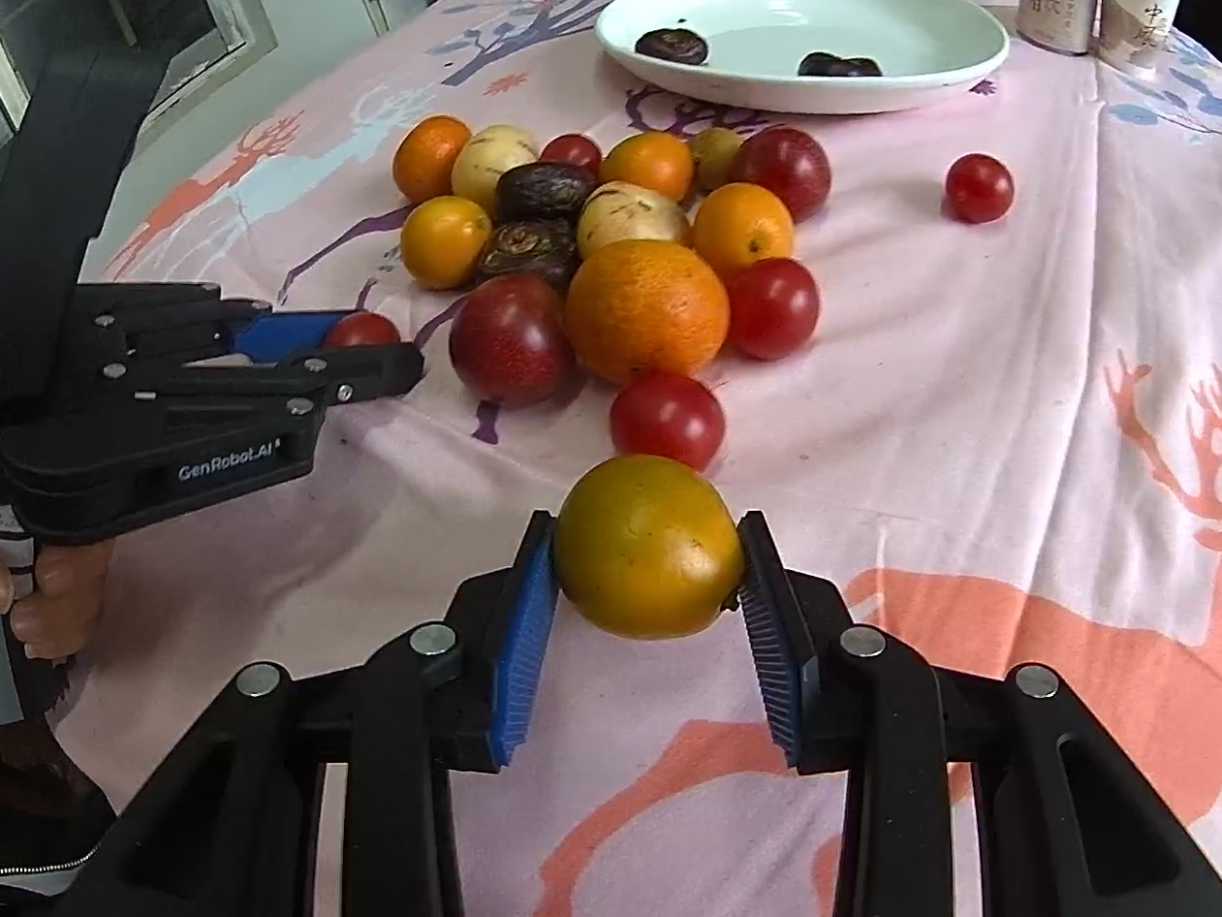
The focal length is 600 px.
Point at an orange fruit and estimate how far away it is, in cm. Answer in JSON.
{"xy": [643, 305], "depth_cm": 15.6}
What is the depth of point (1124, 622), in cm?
11.1
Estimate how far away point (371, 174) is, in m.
0.314
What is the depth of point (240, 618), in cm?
14.3
